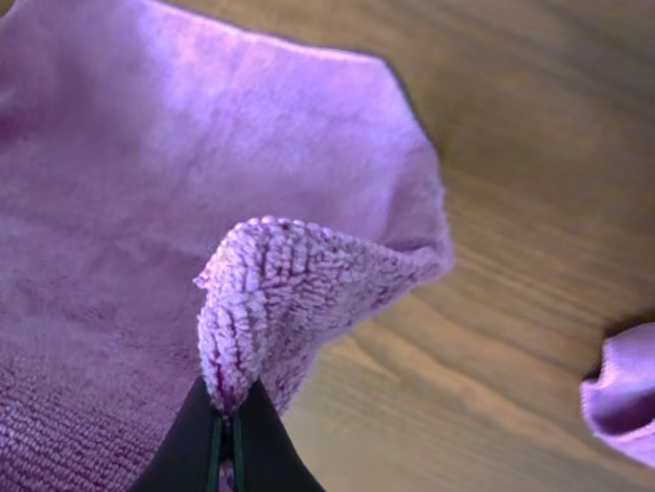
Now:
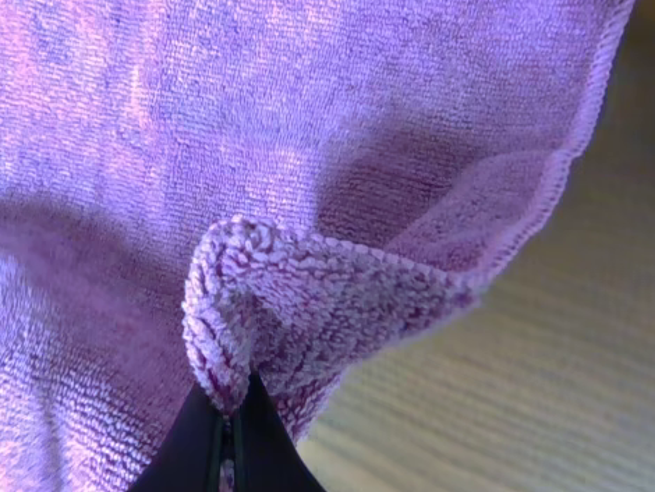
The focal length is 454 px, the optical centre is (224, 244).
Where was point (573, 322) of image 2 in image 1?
out of view
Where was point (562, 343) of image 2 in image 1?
out of view
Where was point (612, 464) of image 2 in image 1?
out of view
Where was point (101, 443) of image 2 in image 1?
out of view
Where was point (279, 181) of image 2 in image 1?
hidden
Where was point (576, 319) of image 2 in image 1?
out of view
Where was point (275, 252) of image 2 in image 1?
moved
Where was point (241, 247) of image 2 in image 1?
moved
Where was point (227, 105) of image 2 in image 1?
hidden
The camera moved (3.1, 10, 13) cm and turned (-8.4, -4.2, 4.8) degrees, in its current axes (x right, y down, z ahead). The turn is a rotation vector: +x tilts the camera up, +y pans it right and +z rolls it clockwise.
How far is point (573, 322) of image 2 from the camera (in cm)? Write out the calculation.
In image 1: out of view, so can't triangulate
Depth ≈ 14.7 cm
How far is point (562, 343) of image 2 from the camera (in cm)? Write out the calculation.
In image 1: out of view, so can't triangulate
Depth ≈ 14.8 cm
